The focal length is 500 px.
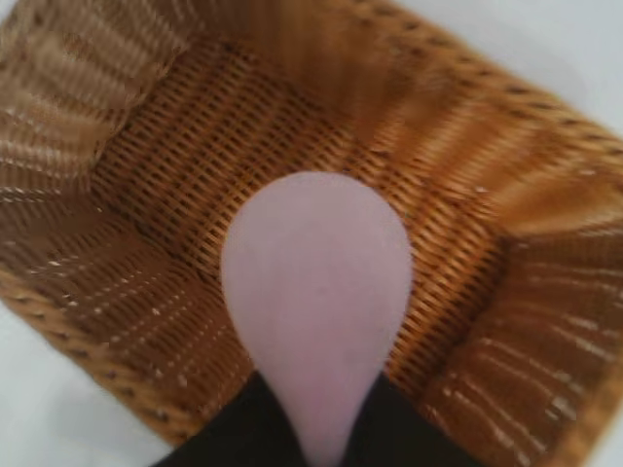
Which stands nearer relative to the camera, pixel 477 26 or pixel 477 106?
pixel 477 106

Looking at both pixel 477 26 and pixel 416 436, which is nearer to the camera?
pixel 416 436

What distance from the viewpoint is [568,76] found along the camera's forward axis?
26.1 cm

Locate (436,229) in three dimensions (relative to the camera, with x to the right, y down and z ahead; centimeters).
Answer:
(6.2, 0.3, 25.3)

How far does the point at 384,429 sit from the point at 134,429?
21.6 cm

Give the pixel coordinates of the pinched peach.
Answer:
(316, 281)

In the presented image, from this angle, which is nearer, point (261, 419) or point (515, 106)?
point (261, 419)

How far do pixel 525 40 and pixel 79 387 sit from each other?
0.290m

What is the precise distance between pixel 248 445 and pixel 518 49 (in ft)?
0.843

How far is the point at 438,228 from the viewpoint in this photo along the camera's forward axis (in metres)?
0.254

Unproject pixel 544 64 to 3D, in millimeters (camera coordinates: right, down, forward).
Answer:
(119, -82, 262)

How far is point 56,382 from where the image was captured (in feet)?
0.831

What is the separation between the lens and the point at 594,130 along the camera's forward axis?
0.622 feet

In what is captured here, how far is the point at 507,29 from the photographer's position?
0.264 m

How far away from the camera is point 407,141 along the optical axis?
0.791 feet

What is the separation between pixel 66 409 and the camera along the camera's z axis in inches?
9.93

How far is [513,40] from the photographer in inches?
10.38

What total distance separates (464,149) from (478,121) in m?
0.021
